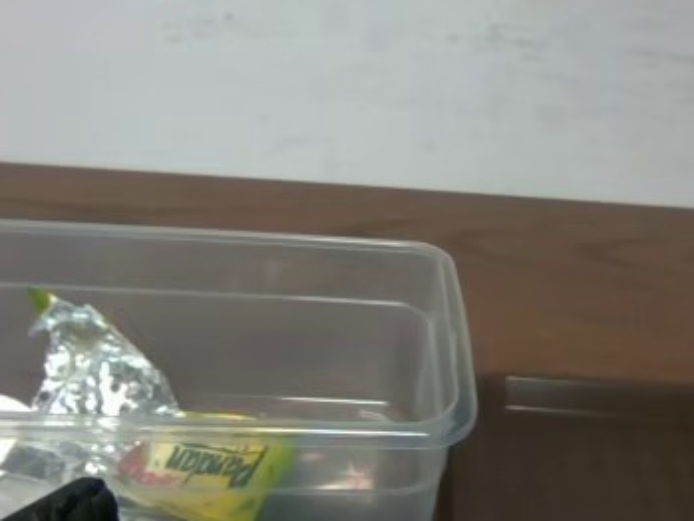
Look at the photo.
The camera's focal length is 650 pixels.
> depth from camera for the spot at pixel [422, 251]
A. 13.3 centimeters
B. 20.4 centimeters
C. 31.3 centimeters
C.
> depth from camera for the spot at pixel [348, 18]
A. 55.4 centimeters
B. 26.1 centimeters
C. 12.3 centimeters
A.
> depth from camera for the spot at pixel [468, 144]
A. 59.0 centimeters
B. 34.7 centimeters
A.
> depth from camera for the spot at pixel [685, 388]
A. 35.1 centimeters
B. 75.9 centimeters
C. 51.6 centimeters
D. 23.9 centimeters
A.
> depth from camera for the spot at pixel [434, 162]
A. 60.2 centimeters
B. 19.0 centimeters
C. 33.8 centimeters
A.
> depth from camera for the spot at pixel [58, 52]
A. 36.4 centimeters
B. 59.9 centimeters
B.
